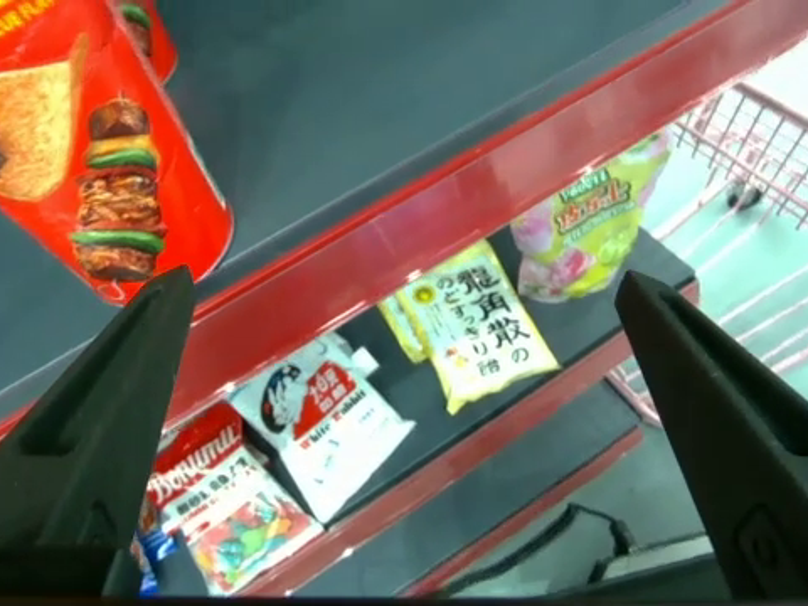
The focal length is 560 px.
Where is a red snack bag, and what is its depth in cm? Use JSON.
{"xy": [221, 502], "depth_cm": 55.1}
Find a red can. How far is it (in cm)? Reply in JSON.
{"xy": [15, 78], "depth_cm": 13.4}
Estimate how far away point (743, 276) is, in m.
1.158
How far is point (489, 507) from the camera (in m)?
0.919
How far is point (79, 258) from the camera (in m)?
0.186
